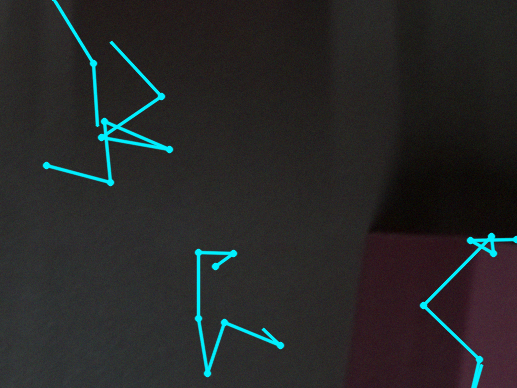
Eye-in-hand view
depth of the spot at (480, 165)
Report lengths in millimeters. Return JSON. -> {"estimate_mm": 183}
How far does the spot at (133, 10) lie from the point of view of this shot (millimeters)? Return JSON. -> {"estimate_mm": 172}
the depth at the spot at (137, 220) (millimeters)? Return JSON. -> {"estimate_mm": 170}
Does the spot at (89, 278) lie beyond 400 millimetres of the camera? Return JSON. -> {"estimate": false}
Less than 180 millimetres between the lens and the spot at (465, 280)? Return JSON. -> {"estimate": true}
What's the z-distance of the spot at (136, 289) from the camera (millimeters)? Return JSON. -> {"estimate_mm": 170}
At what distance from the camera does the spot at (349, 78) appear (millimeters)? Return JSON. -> {"estimate_mm": 178}
